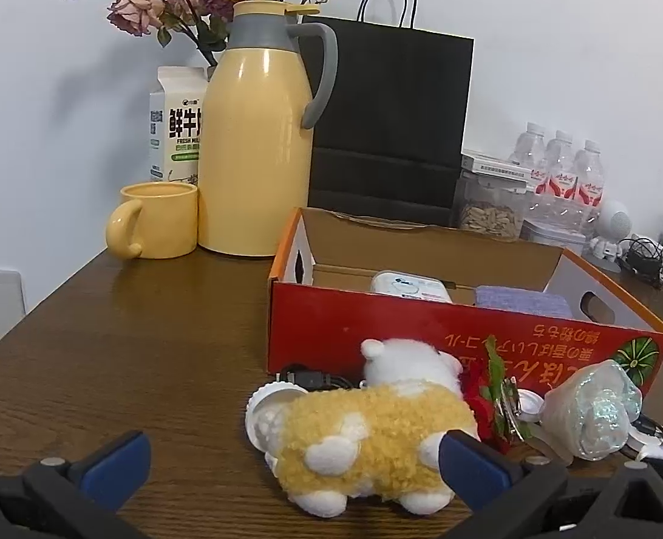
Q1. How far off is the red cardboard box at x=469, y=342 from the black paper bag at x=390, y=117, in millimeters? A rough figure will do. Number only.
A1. 435

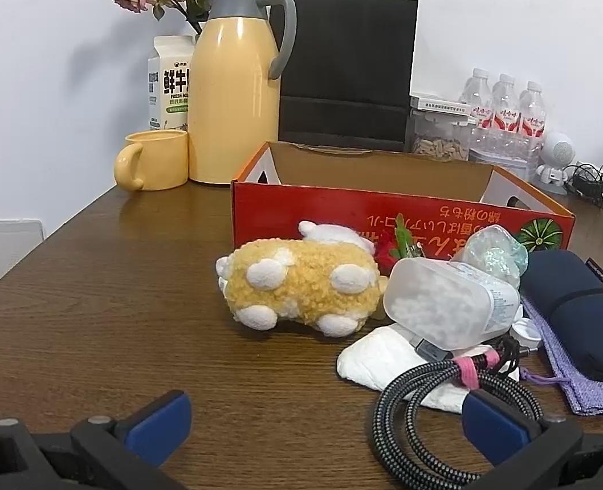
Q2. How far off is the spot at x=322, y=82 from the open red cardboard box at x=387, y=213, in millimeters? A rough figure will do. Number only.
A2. 429

